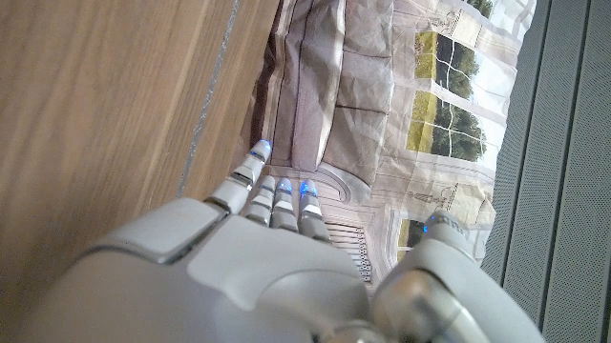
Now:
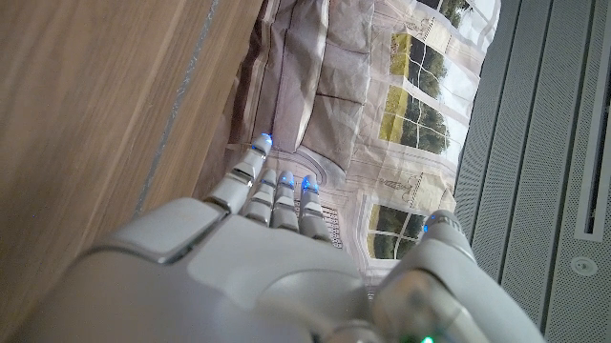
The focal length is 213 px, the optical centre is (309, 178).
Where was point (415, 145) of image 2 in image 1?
[448, 153]
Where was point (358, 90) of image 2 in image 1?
[381, 99]
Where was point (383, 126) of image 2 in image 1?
[410, 135]
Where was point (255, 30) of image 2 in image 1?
[269, 45]
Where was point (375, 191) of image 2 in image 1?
[404, 205]
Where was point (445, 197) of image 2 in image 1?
[483, 208]
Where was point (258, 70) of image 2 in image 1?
[274, 87]
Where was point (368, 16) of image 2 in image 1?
[387, 17]
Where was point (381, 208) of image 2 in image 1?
[411, 222]
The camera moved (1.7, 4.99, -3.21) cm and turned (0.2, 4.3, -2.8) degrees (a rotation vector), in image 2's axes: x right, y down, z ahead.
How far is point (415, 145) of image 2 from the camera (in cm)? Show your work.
In image 1: (448, 153)
Lens distortion: small
Corrected for the turn = (448, 153) rotated by (-0.2, -4.3, 2.8) degrees = (427, 161)
Shift in y = 161 − 145 = 16 px
Pixels from centre = 161 − 178 = -17 px
Depth = (focal length × move down − pixels from centre × move ahead) ÷ shift = (213 × 4.99 − (-17) × (-3.21)) ÷ 16 = (1062.87 − 54.57) ÷ 16 = 1008.3 ÷ 16 = 63.0 cm
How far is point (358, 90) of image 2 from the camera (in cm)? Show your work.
In image 1: (381, 99)
Lens distortion: small, but non-square pixels can throw off triangulation
Depth ≈ 62.0 cm
